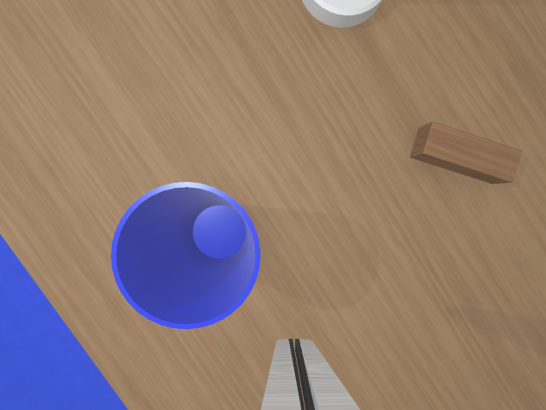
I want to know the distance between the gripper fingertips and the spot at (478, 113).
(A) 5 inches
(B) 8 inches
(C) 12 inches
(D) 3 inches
C
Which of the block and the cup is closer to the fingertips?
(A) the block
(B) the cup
B
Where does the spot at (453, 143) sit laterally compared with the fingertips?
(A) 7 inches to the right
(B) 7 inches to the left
A
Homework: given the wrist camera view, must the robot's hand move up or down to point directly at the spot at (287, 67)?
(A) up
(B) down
A
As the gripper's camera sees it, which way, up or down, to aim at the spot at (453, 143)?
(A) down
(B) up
B
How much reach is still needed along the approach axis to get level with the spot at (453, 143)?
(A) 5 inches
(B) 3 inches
A
